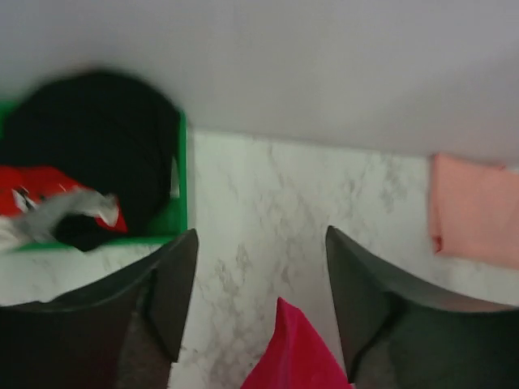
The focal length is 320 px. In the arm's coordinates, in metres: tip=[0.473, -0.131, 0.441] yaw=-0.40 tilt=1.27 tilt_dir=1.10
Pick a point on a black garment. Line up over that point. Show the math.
Black garment: at (89, 137)
Going straight down, the gripper lands at: (211, 299)
Offset right in the image ≈ -0.171 m
Offset up in the image ≈ 0.178 m
Image right, in the arm's axes = (cos(yaw), sin(yaw)) = (cos(-0.40), sin(-0.40)) = (0.921, -0.389)
Image up, in the arm's axes = (-sin(yaw), cos(yaw)) = (0.389, 0.921)
Move = offset right · image right + offset up · image up = -0.171 · (0.921, -0.389) + 0.178 · (0.389, 0.921) = (-0.088, 0.230) m
New position = tip + move = (0.473, -0.131) + (-0.088, 0.230) = (0.385, 0.099) m
Distance to move = √((-0.088)² + 0.230²) = 0.246 m
Lined up before the move (within 0.02 m)? 0.246 ≥ 0.02, so no
